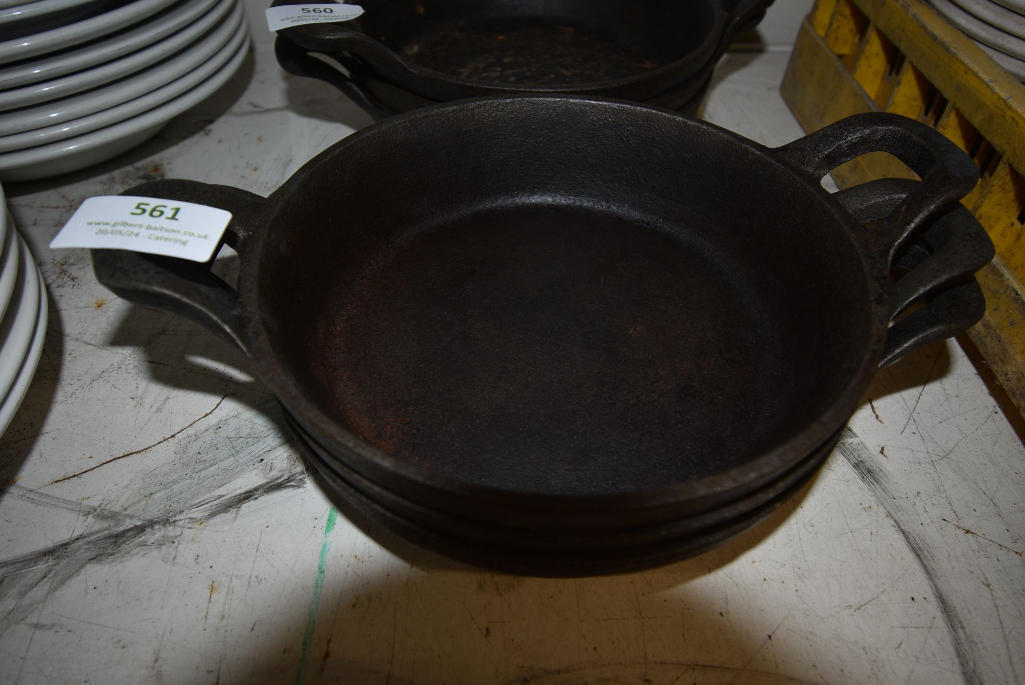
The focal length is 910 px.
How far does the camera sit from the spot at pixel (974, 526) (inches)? The range from the camera to the spot at pixel (974, 526) is 13.1 in.
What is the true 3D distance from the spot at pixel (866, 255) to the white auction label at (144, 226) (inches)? The spot at pixel (866, 255) and the white auction label at (144, 226) are 8.9 in apart.
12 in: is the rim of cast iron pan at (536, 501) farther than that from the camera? no
